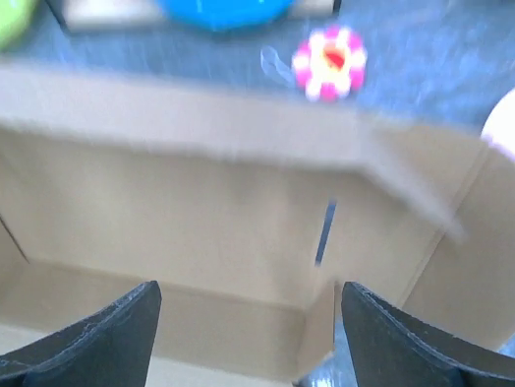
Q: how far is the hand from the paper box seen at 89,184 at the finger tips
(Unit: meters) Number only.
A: 0.164
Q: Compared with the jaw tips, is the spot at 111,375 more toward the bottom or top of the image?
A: Bottom.
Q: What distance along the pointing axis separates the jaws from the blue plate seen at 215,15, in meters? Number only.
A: 0.333
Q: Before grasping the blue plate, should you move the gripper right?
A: No.
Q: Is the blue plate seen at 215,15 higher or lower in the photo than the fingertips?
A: Higher.
